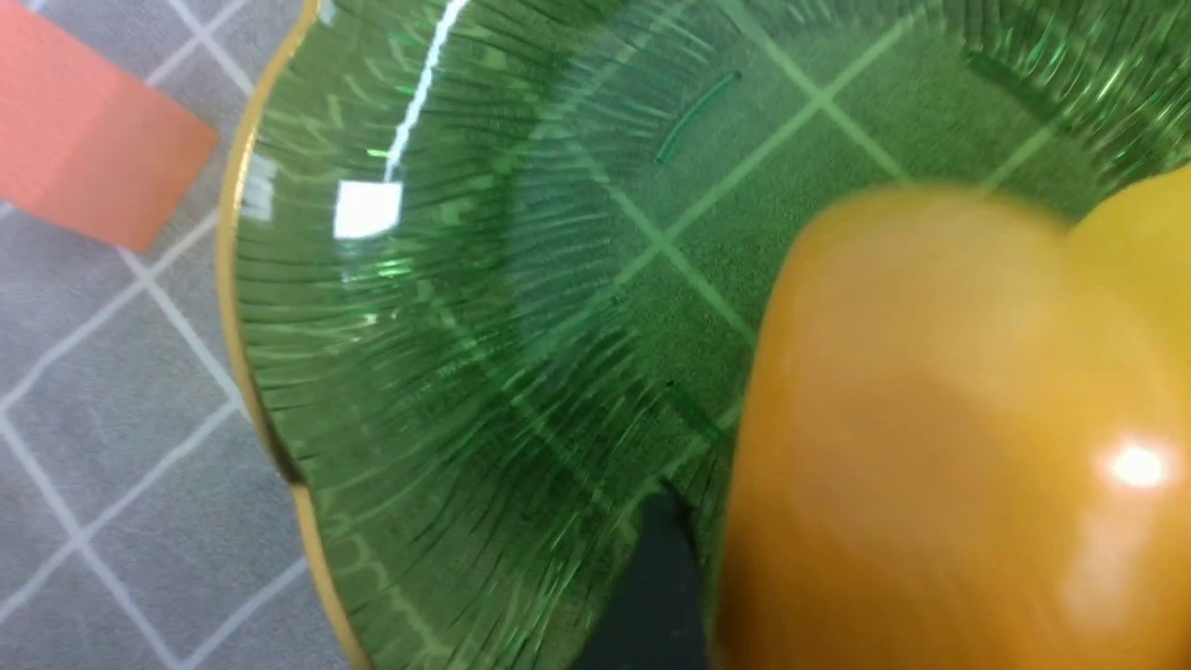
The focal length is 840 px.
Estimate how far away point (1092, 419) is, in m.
0.083
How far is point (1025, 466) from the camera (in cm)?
8.3
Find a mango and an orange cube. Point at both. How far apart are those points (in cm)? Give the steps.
Mango: pixel (930, 437), depth ≈ 8.7 cm
Orange cube: pixel (85, 158), depth ≈ 18.7 cm
Difference in the image plane ≈ 15.7 cm
Depth difference = 18.7 - 8.7 = 10.0 cm
Straight-line distance = sqrt(difference in the image plane^2 + depth difference^2) = sqrt(15.7^2 + 10.0^2) = 18.6 cm
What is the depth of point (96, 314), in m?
0.213
